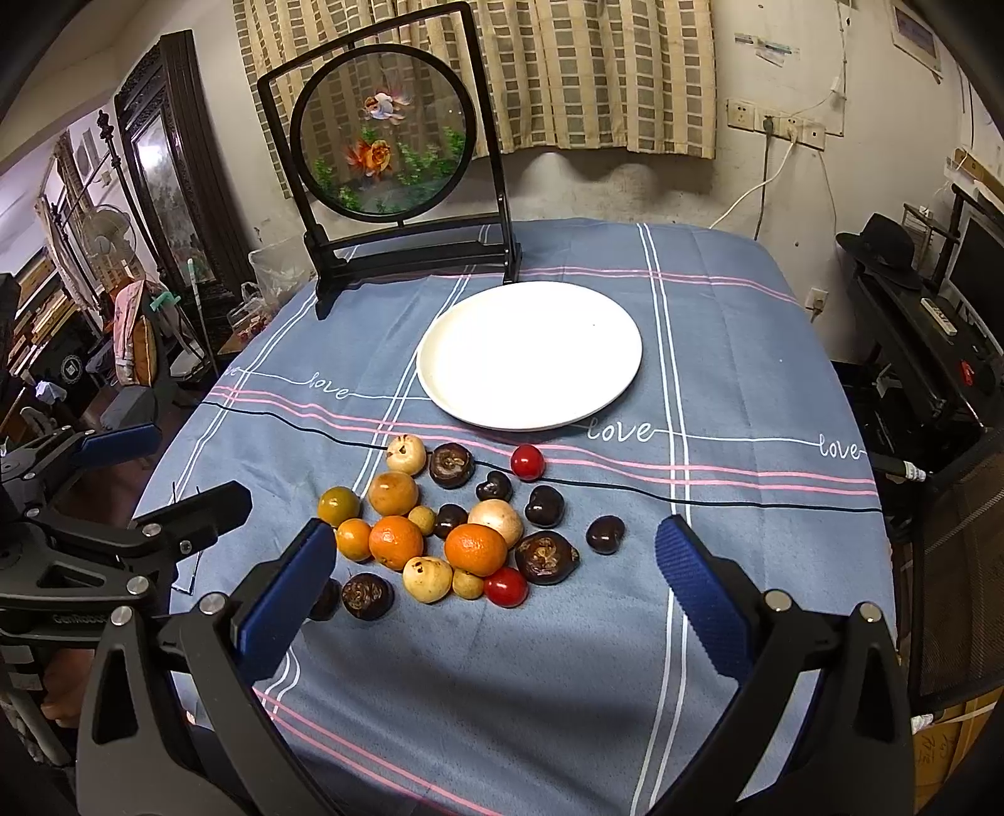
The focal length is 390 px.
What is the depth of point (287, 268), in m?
1.139
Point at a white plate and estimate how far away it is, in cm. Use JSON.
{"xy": [534, 355], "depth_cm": 45.5}
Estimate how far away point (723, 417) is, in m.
0.342
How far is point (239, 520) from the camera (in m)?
0.120
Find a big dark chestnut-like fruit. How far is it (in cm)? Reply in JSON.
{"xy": [545, 556], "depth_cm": 27.5}
